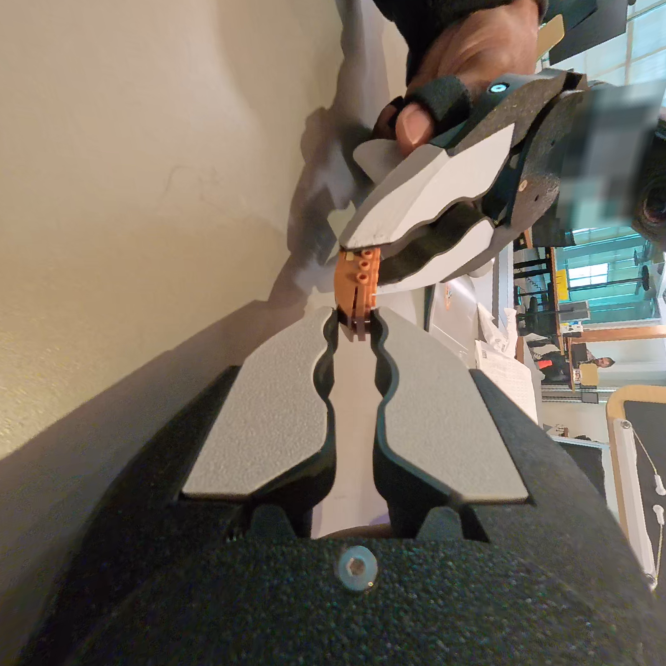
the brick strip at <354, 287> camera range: 0.137 m
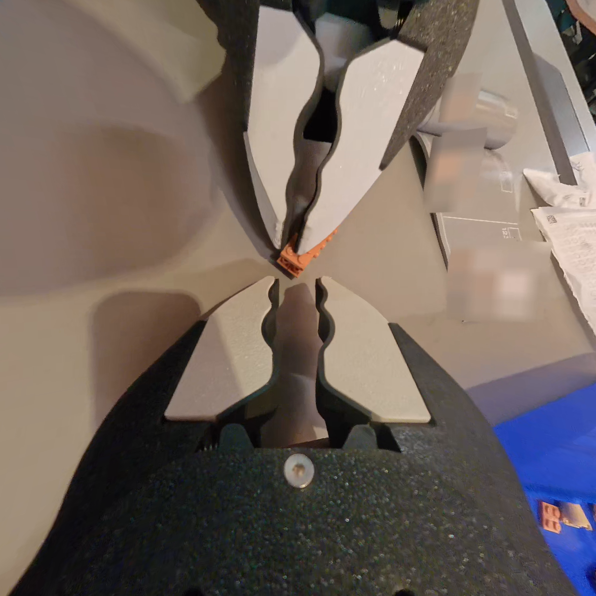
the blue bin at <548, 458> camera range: 0.123 m
